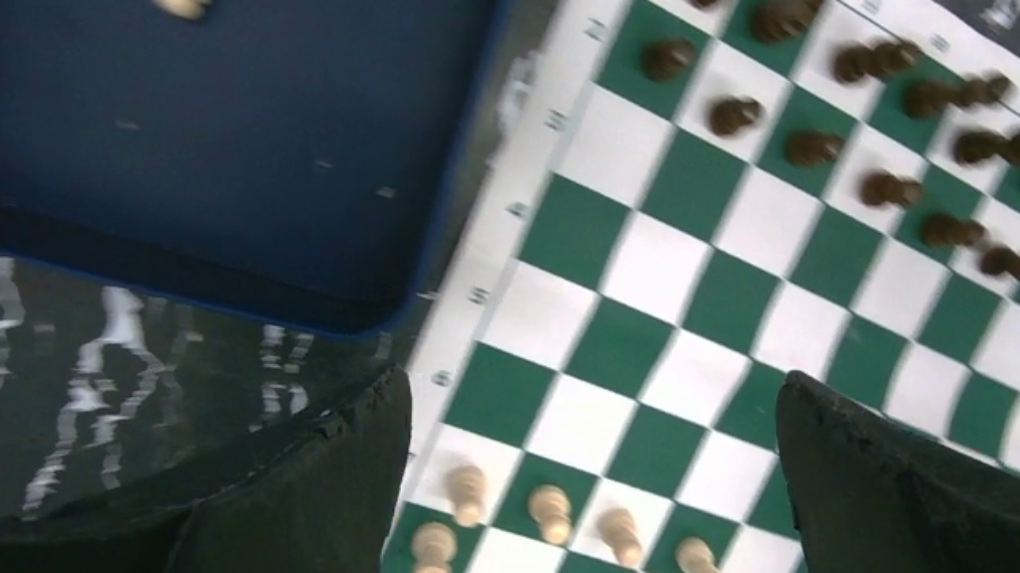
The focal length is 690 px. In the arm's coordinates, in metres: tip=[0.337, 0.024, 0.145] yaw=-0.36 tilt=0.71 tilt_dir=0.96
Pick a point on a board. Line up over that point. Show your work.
Board: pixel (677, 268)
Where the gripper would land: (529, 287)
Offset right in the picture ~ 0.061 m
Offset up in the picture ~ 0.006 m
Picture right, in the arm's axes = (cos(yaw), sin(yaw)) = (cos(-0.36), sin(-0.36)) = (0.936, -0.352)
Picture up, in the arm's axes = (-sin(yaw), cos(yaw)) = (0.352, 0.936)
Move = offset right * picture right + offset up * picture up = 0.061 * (0.936, -0.352) + 0.006 * (0.352, 0.936) = (0.059, -0.016) m
New position = tip + move = (0.337, 0.024) + (0.059, -0.016) = (0.396, 0.008) m
Distance to move = sqrt(0.059**2 + (-0.016)**2) = 0.061 m
Lined up before the move (within 0.02 m)? 0.061 >= 0.02, so no
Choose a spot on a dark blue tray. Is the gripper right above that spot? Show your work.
Dark blue tray: pixel (178, 152)
Where the gripper would land: (529, 287)
Offset right in the picture ~ -0.121 m
Offset up in the picture ~ 0.053 m
Picture right, in the arm's axes = (cos(yaw), sin(yaw)) = (cos(-0.36), sin(-0.36)) = (0.936, -0.352)
Picture up, in the arm's axes = (-sin(yaw), cos(yaw)) = (0.352, 0.936)
Move = offset right * picture right + offset up * picture up = -0.121 * (0.936, -0.352) + 0.053 * (0.352, 0.936) = (-0.095, 0.092) m
New position = tip + move = (0.337, 0.024) + (-0.095, 0.092) = (0.242, 0.116) m
Distance to move = sqrt((-0.095)**2 + 0.092**2) = 0.132 m
Lined up (within 0.02 m)? 0.132 >= 0.02, so no
